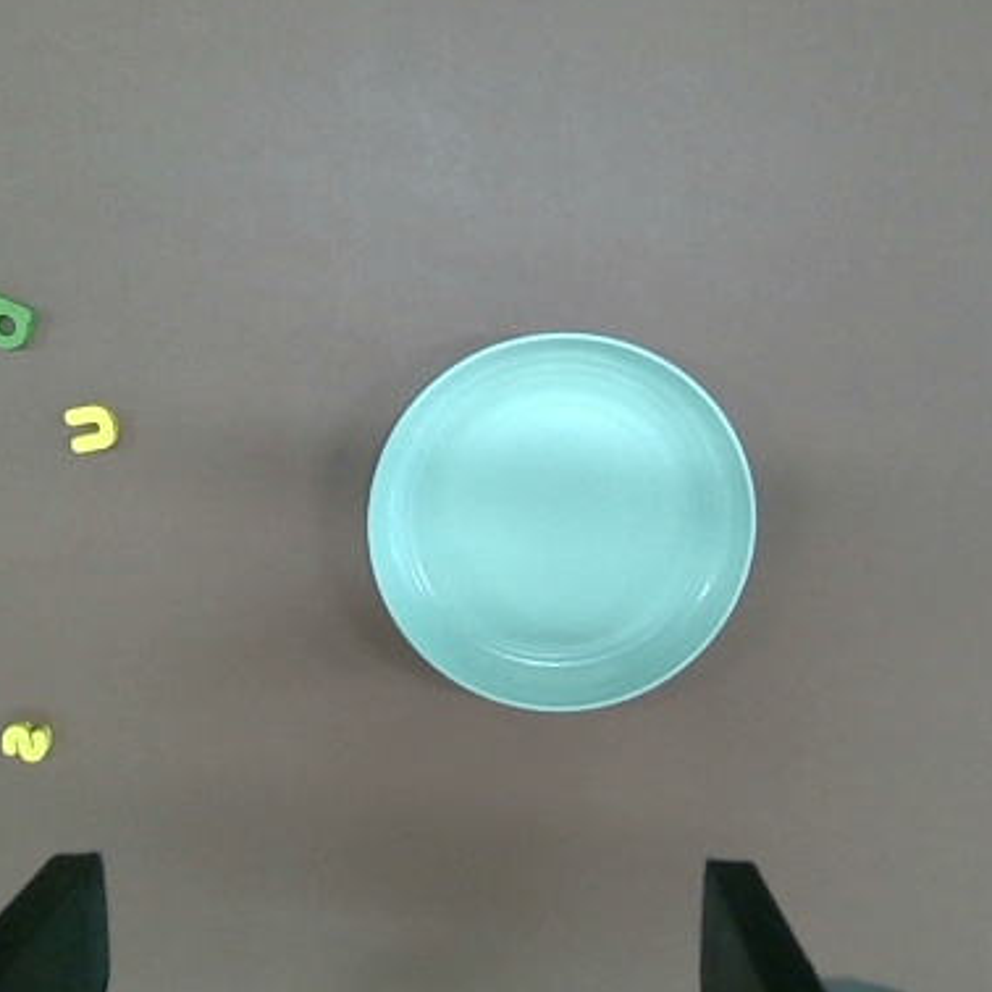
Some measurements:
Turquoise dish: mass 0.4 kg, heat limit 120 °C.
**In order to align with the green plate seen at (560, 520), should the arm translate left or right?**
Right

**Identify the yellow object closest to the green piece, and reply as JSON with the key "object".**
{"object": "letter U"}

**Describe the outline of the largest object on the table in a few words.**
Round, like a circle

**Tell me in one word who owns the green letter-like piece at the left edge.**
Unknown

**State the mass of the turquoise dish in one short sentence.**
The turquoise dish has a mass of 0.4 kg.

